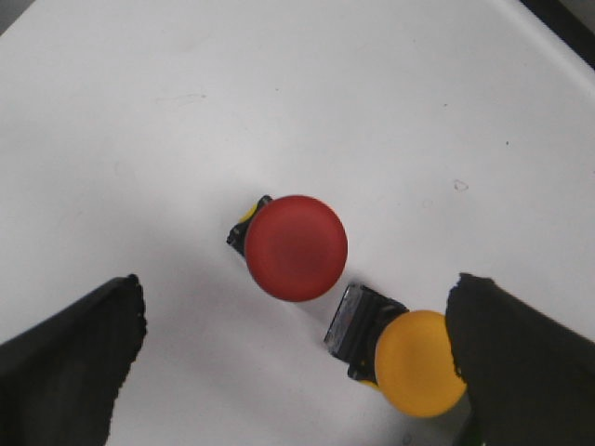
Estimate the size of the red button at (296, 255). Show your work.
Physical span ~ 3.8 cm
Endpoints: (296, 196), (296, 301)
Span in pixels = 301 - 196 = 105 px
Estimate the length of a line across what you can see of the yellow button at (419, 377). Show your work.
Physical span ~ 3.7 cm
Endpoints: (400, 316), (431, 415)
Span in pixels = sqrt((431 - 400)**2 + (415 - 316)**2) = 104 px
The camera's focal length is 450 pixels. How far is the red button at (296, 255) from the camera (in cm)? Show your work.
Distance from the camera = focal length * physical span / span in pixels = 450 * 3.8 / 105 = 16.3 cm
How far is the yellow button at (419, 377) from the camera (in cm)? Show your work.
Distance from the camera = focal length * physical span / span in pixels = 450 * 3.7 / 104 = 16.0 cm
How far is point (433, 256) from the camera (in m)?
0.257
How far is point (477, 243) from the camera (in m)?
0.264
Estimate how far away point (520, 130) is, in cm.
27.6
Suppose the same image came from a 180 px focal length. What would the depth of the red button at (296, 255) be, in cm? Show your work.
Distance from the camera = focal length * physical span / span in pixels = 180 * 3.8 / 105 = 6.5 cm
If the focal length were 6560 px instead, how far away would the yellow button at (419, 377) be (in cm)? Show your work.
Distance from the camera = focal length * physical span / span in pixels = 6560 * 3.7 / 104 = 233.4 cm
